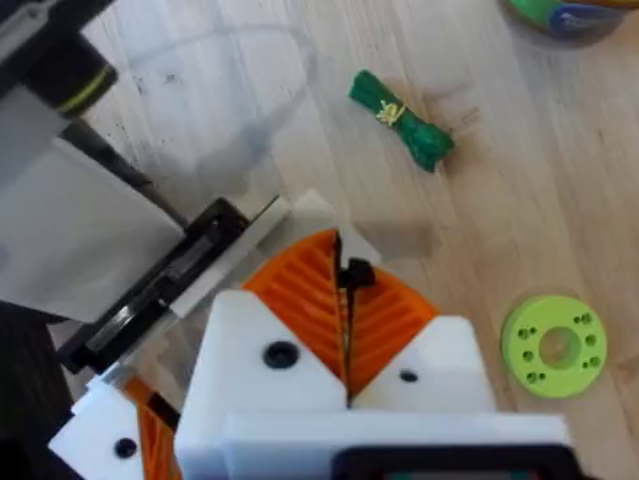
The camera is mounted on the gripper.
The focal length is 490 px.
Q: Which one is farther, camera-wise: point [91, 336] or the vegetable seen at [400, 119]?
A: vegetable seen at [400, 119]
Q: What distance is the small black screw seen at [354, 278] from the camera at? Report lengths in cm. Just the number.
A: 17.9
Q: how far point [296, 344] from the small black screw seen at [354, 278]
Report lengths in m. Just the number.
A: 0.041
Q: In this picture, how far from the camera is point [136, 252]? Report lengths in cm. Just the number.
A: 20.3
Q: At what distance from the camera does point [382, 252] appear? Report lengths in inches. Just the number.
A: 16.5
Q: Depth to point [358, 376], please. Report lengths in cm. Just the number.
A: 14.7
